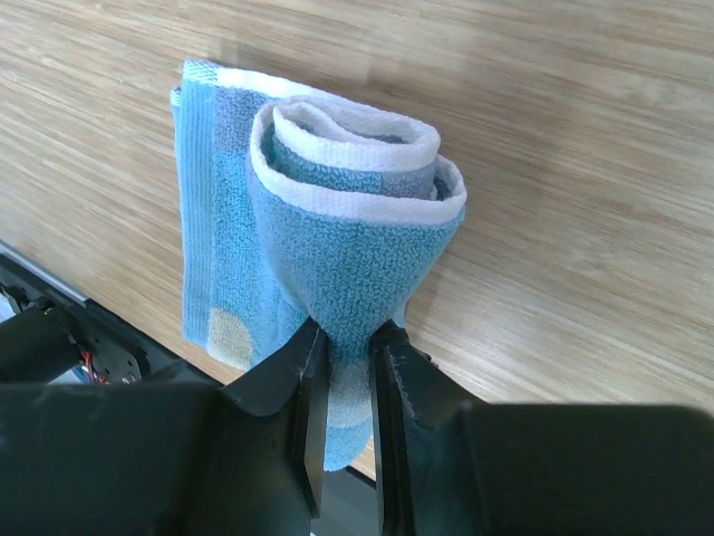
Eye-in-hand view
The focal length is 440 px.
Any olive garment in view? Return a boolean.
false
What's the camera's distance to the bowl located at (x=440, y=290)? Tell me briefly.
This photo doesn't show any bowl.
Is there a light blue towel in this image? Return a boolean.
true
